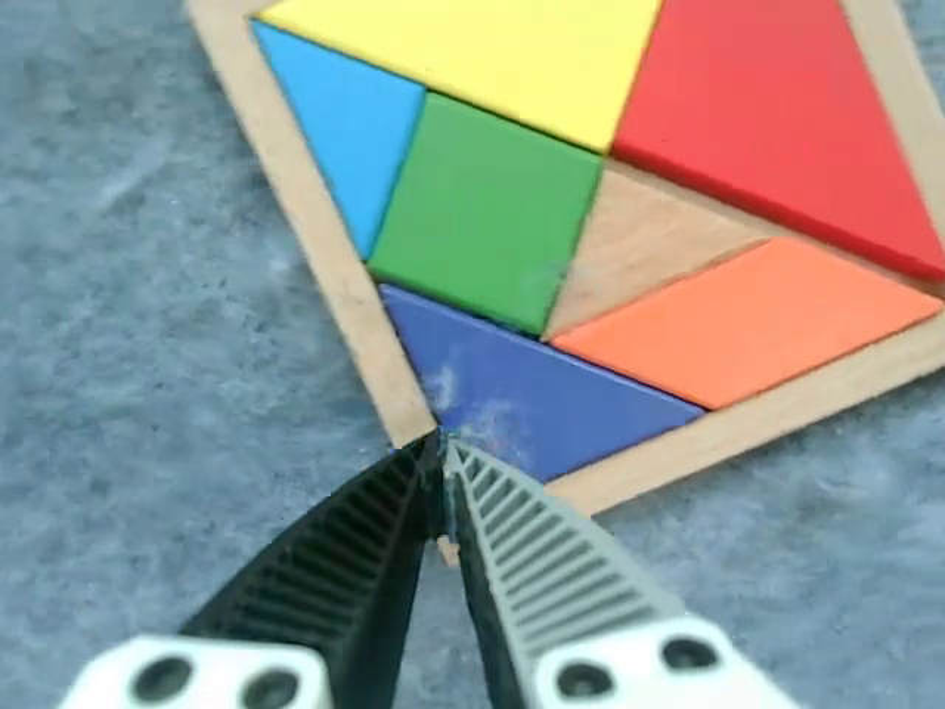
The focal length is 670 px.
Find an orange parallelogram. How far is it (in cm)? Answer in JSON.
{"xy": [752, 319], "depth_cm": 12.9}
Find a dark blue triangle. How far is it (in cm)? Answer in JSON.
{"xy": [516, 398], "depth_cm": 13.1}
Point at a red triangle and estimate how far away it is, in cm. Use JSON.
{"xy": [768, 110], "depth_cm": 12.6}
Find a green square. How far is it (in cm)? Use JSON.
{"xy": [486, 207], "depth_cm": 12.7}
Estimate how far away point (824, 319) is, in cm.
12.8
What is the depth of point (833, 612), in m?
0.142
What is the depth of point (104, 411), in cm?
13.7
